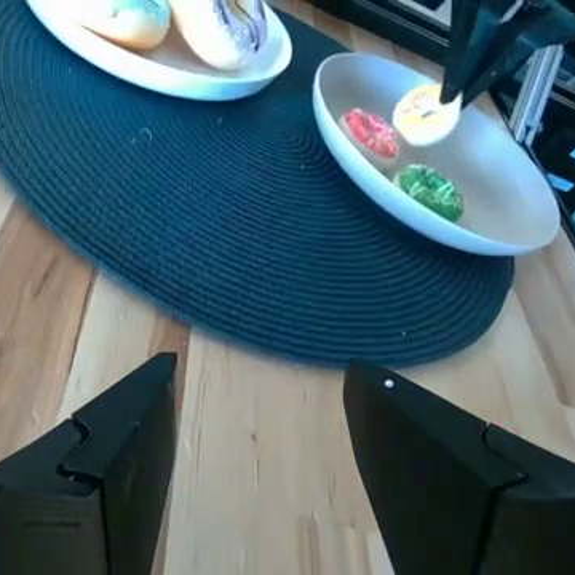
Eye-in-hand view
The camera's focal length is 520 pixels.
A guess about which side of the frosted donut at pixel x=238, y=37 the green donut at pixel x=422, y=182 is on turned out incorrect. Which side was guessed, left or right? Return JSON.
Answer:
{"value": "left"}
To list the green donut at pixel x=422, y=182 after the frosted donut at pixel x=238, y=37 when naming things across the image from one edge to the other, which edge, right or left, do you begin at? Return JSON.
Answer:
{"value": "left"}
